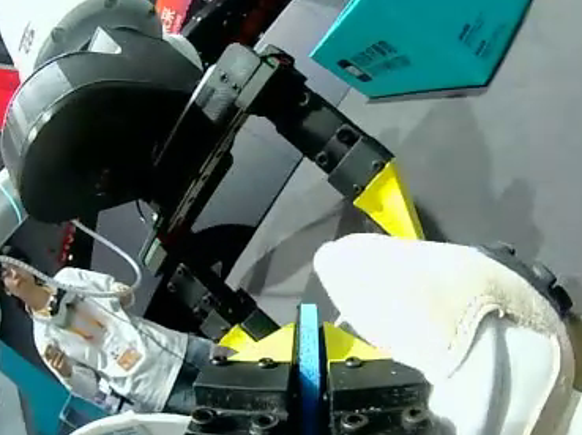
**Range to the surface at 248,177?
A) 484.3 centimeters B) 254.5 centimeters**
B)

**At what distance from the camera does the surface at 41,111 appear?
A) 8.2 centimeters B) 4.2 centimeters**
A)

**how much deeper in the frame is the surface at 579,265 than the blue-edged insole seen at 308,397
A) 5.0 centimeters B) 0.8 centimeters C) 1.4 centimeters D) 2.7 centimeters**
D)

**How far does the camera sit from the surface at 160,65?
A) 13.1 centimeters B) 6.2 centimeters**
A)

